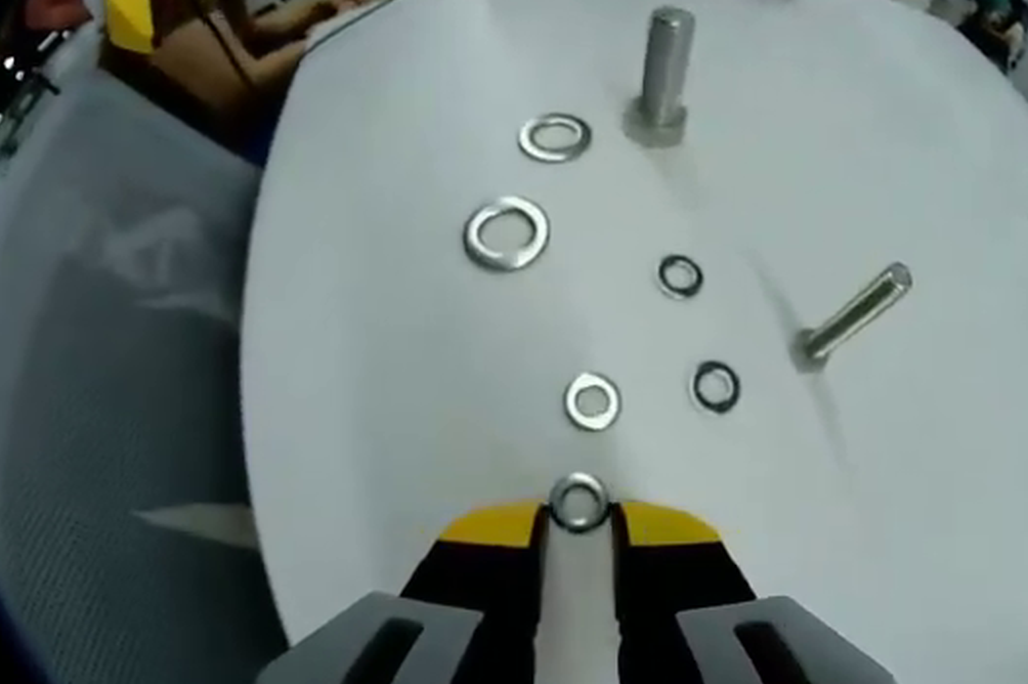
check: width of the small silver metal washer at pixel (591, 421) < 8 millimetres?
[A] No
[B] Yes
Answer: [A]
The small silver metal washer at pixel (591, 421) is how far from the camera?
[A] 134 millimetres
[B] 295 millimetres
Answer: [A]
